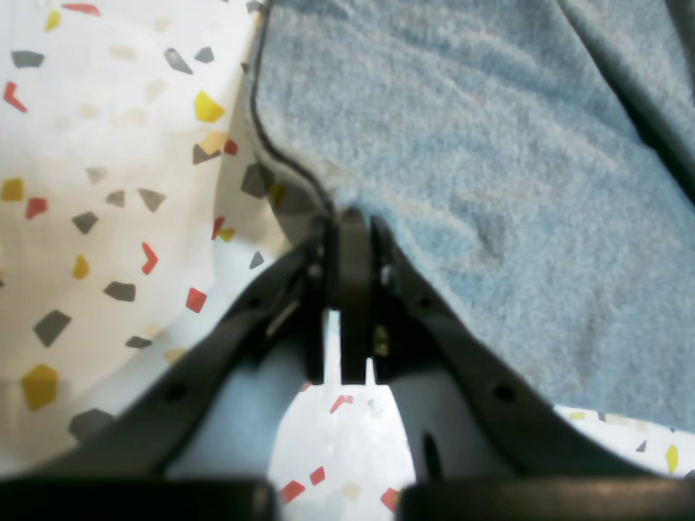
**Question:** Give me the depth of the spot at (508, 252). In mm, please. Number only.
**Answer:** 185

**Question:** Along the viewing direction, how far away is the spot at (609, 247), in mm? Number only.
**Answer:** 208

**Question:** Tell me the depth offset from the spot at (266, 309) to the spot at (659, 28). In mm, please. Number only.
**Answer:** 150

**Question:** Which is the closer of the two, the spot at (691, 79) or the spot at (9, 31)?
**Answer:** spot at (9, 31)

**Question:** what is distance of the spot at (389, 95) to the camera
In mm, please. Number only.
**Answer:** 176

